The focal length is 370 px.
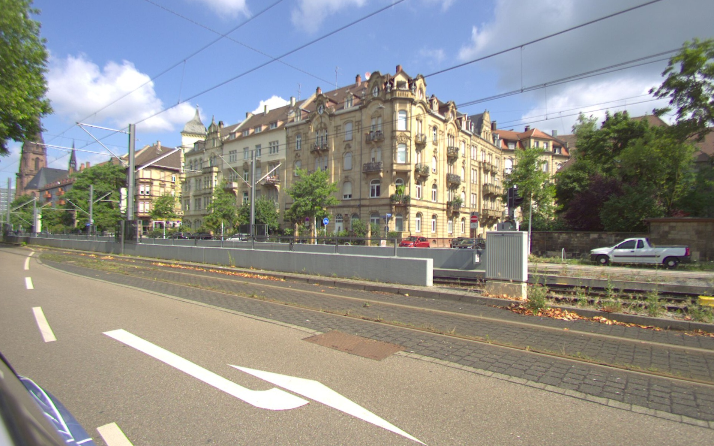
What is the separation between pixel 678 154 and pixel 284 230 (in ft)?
117

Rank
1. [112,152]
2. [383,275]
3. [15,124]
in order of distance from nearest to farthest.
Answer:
[383,275]
[112,152]
[15,124]

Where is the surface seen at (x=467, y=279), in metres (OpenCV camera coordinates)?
(4.32, 2.15, 14.75)

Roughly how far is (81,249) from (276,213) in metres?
25.5

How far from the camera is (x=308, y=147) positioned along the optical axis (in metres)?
49.8

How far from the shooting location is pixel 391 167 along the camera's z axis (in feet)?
137

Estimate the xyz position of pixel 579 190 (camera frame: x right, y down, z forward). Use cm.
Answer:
(1787, -251, 3042)

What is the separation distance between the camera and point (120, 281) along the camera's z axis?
33.3ft

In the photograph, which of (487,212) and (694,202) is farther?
(487,212)

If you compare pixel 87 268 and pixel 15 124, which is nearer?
pixel 87 268

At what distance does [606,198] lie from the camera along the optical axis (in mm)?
27650

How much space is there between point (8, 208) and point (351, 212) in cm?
3852

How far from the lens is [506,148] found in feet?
222

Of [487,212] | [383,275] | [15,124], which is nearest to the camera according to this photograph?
[383,275]

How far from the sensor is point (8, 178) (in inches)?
1622

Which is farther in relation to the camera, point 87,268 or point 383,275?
point 87,268

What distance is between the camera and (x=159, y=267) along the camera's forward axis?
14.9 m

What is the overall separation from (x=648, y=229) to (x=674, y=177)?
32.4 ft

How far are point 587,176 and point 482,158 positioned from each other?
31.7m

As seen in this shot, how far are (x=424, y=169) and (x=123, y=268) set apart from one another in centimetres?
3508

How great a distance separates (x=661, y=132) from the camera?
25.2 m

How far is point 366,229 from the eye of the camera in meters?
36.2

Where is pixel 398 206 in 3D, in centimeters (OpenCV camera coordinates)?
(454, -175, 4170)
